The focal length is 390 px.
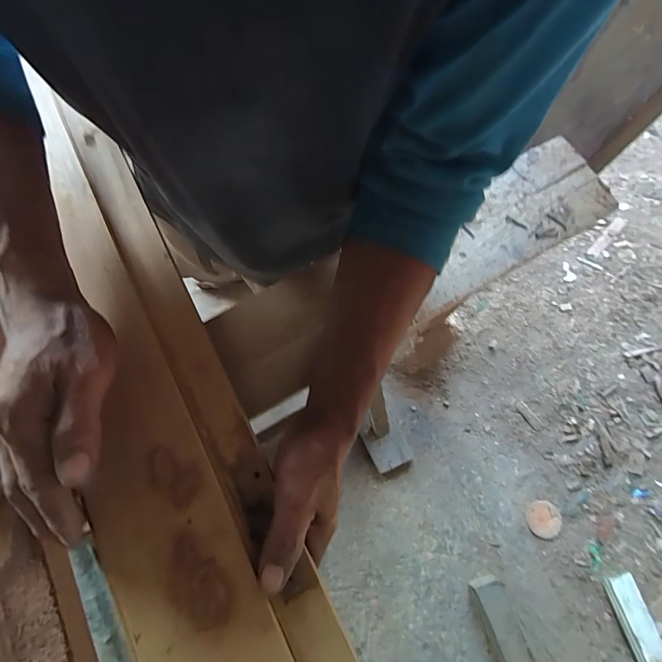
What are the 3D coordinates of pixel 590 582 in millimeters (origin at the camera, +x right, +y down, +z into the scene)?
(730, 712, 1106)

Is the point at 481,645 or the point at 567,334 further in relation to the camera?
the point at 567,334

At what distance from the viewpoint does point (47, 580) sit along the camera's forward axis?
0.264 meters

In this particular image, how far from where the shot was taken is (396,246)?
0.310m

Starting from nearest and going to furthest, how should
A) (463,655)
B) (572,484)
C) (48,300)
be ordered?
1. (48,300)
2. (463,655)
3. (572,484)

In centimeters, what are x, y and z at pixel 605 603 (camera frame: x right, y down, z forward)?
(76.5, 76.6, 109.4)

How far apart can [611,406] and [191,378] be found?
1322mm

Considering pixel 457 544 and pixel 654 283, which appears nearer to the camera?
pixel 457 544

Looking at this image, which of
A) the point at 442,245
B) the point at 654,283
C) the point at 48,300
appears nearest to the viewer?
the point at 48,300

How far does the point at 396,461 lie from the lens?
3.738 ft

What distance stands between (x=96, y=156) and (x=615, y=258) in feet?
5.065

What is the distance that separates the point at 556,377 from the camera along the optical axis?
1224 millimetres

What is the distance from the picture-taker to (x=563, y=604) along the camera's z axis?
1.094 m

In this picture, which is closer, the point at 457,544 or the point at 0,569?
the point at 0,569

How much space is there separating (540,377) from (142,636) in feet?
4.058

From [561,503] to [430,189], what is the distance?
1217 mm

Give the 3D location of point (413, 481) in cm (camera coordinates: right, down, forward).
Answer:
(24.1, 44.5, 114.2)

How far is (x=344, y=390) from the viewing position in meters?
0.320

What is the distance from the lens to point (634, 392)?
122.6 cm

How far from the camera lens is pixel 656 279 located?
1335 mm

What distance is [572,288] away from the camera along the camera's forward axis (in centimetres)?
132.0

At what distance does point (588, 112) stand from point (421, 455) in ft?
3.071

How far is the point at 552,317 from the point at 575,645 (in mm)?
936
